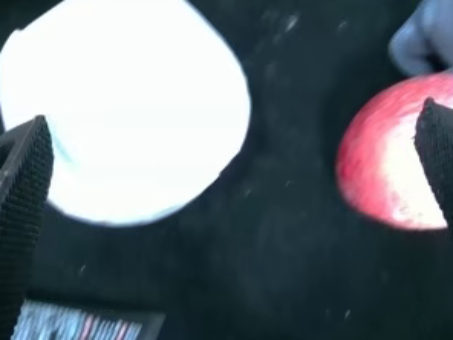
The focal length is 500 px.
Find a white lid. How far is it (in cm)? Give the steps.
Position in the image: (120, 66)
Edges: (65, 0), (187, 203)
Size in the image = √((187 − 65)² + (203 − 0)²) = 237 px
Physical size ≈ 9.9 cm
Distance from the camera = focal length × physical size / size in the image = 500 × 9.9 / 237 = 20.9 cm
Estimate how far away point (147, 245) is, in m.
0.23
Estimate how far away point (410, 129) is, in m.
0.19
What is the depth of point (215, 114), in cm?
20.7
